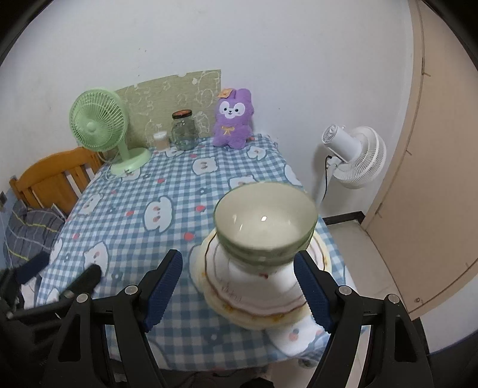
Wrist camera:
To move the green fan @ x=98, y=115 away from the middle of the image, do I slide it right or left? Left
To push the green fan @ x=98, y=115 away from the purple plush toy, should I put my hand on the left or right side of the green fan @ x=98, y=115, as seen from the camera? Right
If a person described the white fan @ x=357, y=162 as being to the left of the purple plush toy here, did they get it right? No
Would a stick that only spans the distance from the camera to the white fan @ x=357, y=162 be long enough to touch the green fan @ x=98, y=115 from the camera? Yes
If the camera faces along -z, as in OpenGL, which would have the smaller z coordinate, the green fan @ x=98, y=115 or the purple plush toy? The purple plush toy
